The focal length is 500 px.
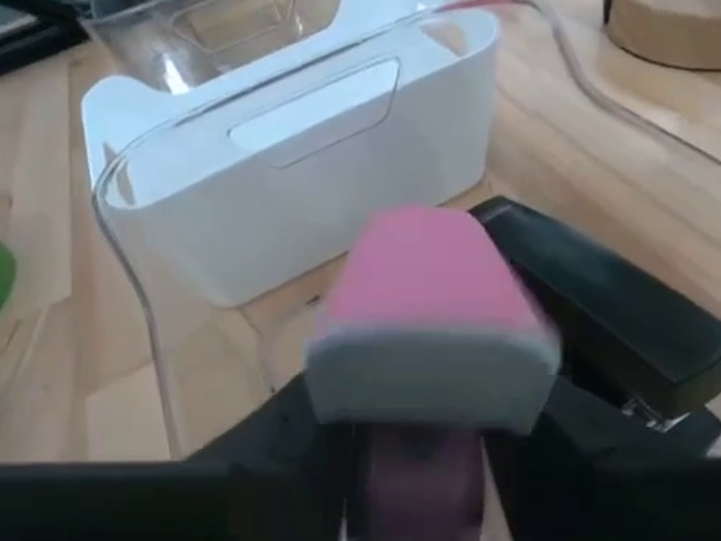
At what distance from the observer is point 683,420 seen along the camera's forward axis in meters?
0.148

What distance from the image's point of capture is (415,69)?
318 mm

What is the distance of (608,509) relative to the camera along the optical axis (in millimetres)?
56

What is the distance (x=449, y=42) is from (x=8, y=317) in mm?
301

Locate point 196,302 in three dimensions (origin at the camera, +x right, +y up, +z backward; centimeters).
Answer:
(-8.8, -1.7, -26.9)

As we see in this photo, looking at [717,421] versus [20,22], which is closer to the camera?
[717,421]

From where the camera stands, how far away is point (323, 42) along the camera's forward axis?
31.8 cm

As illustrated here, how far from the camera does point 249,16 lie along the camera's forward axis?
297mm

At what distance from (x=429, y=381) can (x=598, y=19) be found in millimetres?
398

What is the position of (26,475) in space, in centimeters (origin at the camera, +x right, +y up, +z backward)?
(-2.3, -1.4, -3.5)

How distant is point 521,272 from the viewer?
181 mm

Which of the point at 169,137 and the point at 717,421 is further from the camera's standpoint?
the point at 169,137

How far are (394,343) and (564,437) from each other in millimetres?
27

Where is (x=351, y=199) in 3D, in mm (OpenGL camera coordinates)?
(-4, 33, -232)

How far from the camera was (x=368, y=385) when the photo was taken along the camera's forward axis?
0.064 m

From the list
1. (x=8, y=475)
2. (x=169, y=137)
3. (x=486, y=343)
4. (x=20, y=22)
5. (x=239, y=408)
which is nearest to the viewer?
(x=8, y=475)

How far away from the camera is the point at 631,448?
0.197 ft

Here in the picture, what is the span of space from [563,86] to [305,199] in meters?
0.206

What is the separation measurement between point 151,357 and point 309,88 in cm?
19.4

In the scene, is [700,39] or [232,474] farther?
[700,39]

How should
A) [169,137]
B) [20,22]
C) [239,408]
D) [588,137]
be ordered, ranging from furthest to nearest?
[20,22], [169,137], [588,137], [239,408]

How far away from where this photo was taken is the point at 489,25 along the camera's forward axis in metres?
0.228

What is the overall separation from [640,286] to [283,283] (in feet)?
0.525
